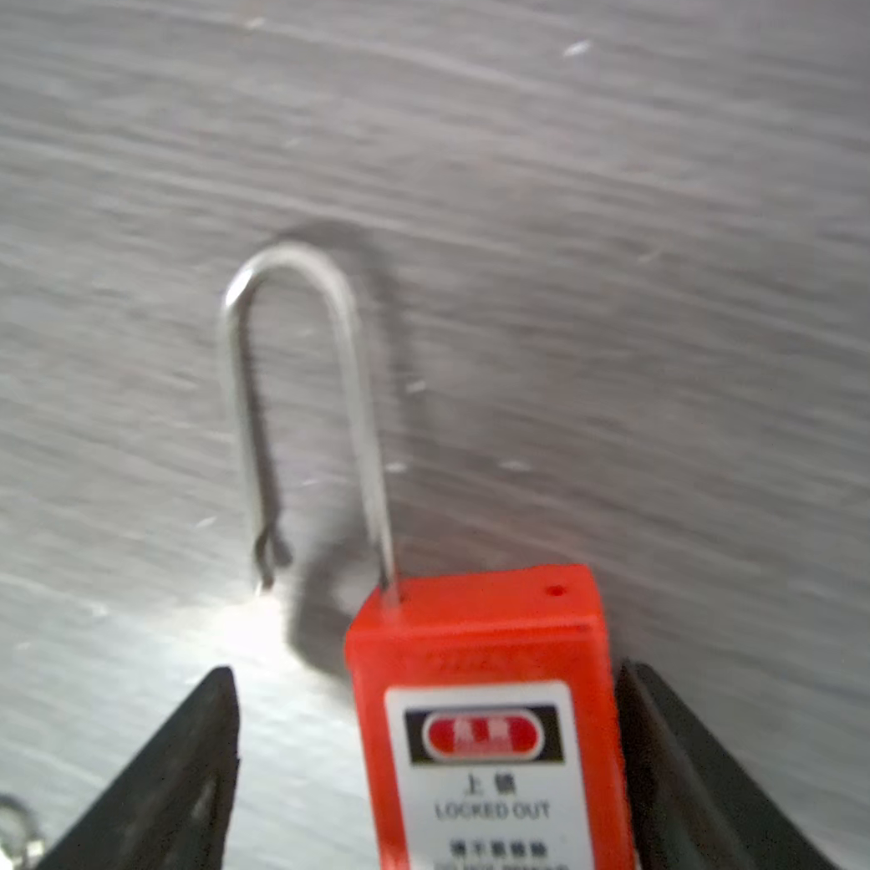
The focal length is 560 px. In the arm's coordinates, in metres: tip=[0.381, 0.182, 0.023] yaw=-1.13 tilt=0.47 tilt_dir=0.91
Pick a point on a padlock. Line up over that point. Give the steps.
Padlock: at (480, 655)
Going straight down, the gripper lands at: (424, 694)
Error right in the image ~ 0.011 m
Error up in the image ~ 0.014 m
Image right, in the arm's axes = (cos(yaw), sin(yaw)) = (cos(-1.13), sin(-1.13)) = (0.427, -0.904)
Image up, in the arm's axes = (-sin(yaw), cos(yaw)) = (0.904, 0.427)
Move = error right * image right + error up * image up = 0.011 * (0.427, -0.904) + 0.014 * (0.904, 0.427) = (0.017, -0.004) m
Goal = tip + move = (0.381, 0.182) + (0.017, -0.004) = (0.398, 0.178) m
Distance to move = sqrt(0.017**2 + (-0.004)**2) = 0.017 m
Lined up already (within 0.02 m)? 0.017 < 0.02, so yes
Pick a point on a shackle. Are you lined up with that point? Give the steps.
Shackle: at (291, 255)
Going straight down, the gripper lands at: (424, 694)
Error right in the image ~ -0.026 m
Error up in the image ~ 0.070 m
Image right, in the arm's axes = (cos(yaw), sin(yaw)) = (cos(-1.13), sin(-1.13)) = (0.427, -0.904)
Image up, in the arm's axes = (-sin(yaw), cos(yaw)) = (0.904, 0.427)
Move = error right * image right + error up * image up = -0.026 * (0.427, -0.904) + 0.070 * (0.904, 0.427) = (0.052, 0.053) m
Goal = tip + move = (0.381, 0.182) + (0.052, 0.053) = (0.433, 0.235) m
Distance to move = sqrt(0.052**2 + 0.053**2) = 0.074 m
Lined up (within 0.02 m)? 0.074 >= 0.02, so no
